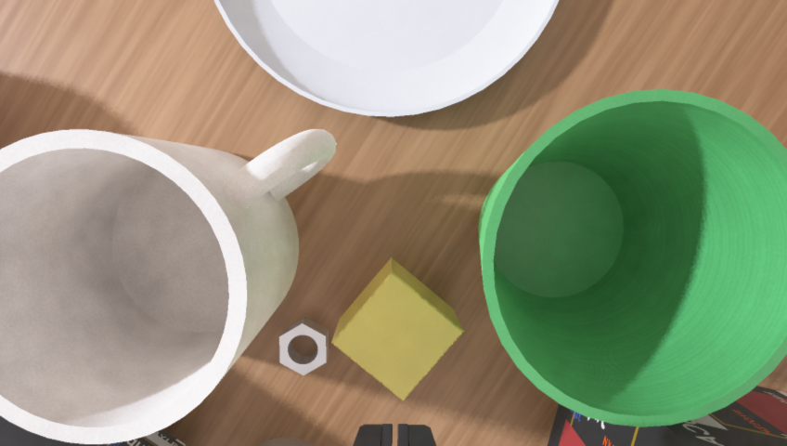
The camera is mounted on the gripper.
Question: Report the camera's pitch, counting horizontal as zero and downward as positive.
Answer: 85 deg.

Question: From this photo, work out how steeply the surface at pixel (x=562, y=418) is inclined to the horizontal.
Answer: 90 deg.

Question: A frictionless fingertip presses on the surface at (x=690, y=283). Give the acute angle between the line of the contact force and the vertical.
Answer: 81 deg.

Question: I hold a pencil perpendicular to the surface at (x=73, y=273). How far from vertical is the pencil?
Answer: 89 deg.

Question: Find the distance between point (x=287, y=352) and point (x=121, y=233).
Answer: 9 cm.

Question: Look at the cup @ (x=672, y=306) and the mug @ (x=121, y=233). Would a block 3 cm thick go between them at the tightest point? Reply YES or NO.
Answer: YES.

